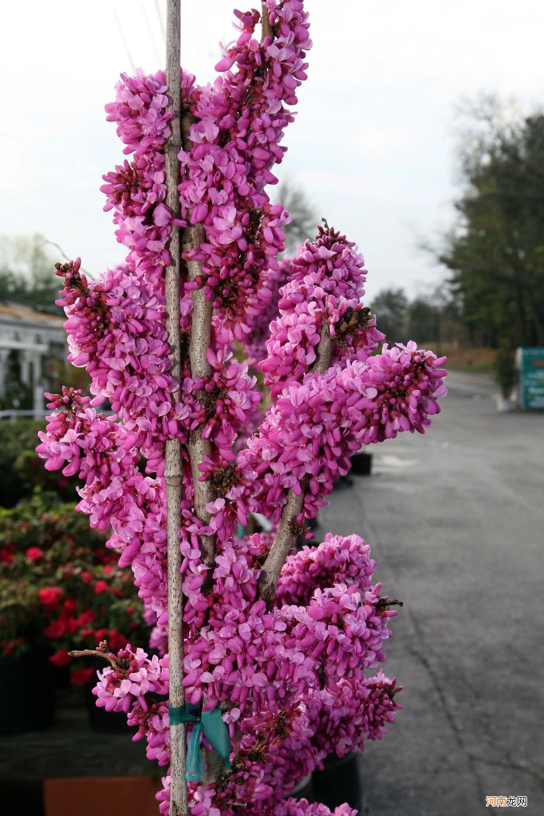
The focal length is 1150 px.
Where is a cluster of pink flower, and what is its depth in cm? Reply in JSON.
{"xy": [111, 488], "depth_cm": 73.1}
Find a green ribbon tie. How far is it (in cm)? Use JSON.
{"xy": [210, 734], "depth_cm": 75.3}
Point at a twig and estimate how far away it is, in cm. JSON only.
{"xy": [293, 499], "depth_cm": 75.1}
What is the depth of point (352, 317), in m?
0.741
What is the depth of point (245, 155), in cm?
72.5
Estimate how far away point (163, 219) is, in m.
0.719
